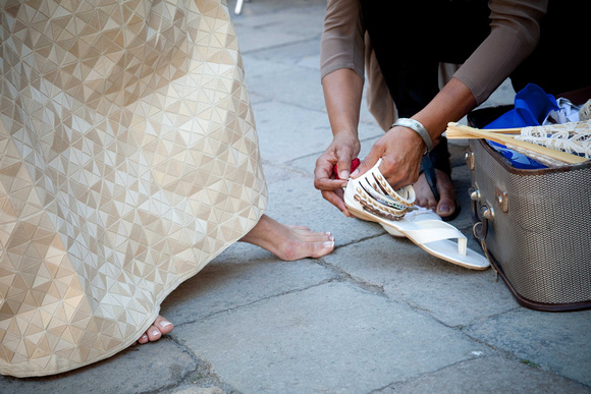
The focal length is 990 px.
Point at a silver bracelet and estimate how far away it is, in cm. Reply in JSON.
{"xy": [418, 129], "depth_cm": 150.3}
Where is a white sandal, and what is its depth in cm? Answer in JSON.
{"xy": [408, 219], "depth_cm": 155.4}
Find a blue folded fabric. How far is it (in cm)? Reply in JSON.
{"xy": [523, 118], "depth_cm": 148.2}
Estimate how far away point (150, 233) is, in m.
1.449
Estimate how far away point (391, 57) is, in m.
1.768
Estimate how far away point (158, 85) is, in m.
1.469
